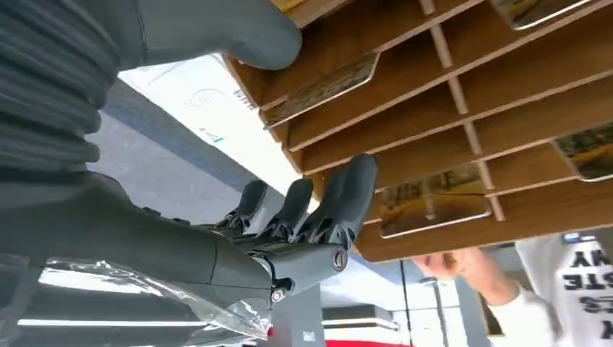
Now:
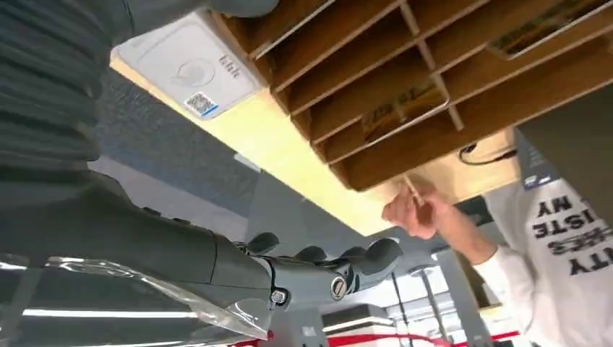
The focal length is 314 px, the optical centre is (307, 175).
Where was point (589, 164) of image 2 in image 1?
out of view
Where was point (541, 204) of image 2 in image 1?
[578, 253]
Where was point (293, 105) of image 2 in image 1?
[306, 166]
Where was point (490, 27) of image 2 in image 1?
[560, 116]
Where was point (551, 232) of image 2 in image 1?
[585, 286]
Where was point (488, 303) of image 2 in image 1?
[500, 332]
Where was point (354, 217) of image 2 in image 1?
hidden
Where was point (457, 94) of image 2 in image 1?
[502, 184]
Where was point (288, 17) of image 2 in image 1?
[311, 72]
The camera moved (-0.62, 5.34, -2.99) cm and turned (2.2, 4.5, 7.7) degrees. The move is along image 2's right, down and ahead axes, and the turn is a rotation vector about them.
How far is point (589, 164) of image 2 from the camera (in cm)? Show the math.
In image 1: out of view, so can't triangulate
Estimated depth ≈ 30.6 cm
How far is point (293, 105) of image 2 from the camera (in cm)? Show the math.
In image 1: (306, 166)
Lens distortion: small
Without the rotation = (306, 166) rotated by (-2.2, -4.5, -7.7) degrees = (281, 180)
Disparity in y = 180 − 105 = 75 px
Pixels from centre = 180 − 175 = 5 px
Depth = (focal length × move down − pixels from centre × move ahead) ÷ disparity = (314 × 5.34 − 5 × (-2.99)) ÷ 75 = (1676.76 − (-14.95)) ÷ 75 = 1691.71 ÷ 75 = 22.6 cm
